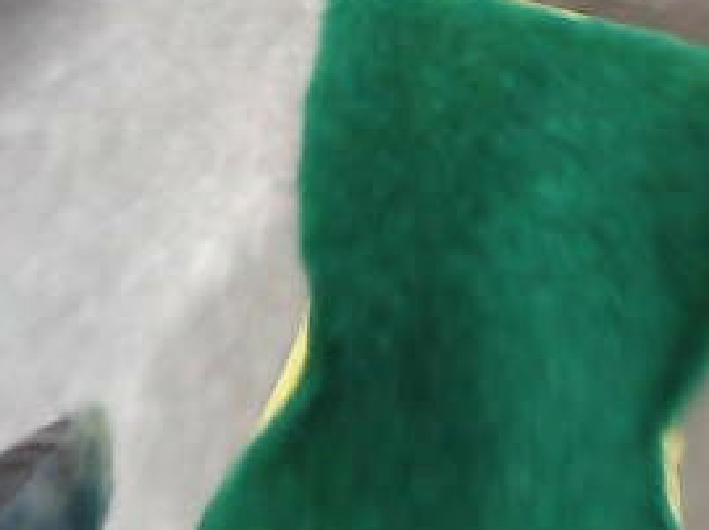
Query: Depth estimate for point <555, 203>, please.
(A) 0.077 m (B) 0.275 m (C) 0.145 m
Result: C
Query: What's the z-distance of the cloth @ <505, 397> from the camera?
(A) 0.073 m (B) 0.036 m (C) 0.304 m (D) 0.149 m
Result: D
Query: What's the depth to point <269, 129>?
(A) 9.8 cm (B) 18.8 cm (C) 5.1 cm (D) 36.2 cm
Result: B
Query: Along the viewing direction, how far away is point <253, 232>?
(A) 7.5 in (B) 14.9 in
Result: A
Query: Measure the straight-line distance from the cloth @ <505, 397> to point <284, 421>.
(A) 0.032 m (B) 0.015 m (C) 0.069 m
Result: A
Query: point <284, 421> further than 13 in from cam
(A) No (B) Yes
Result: A
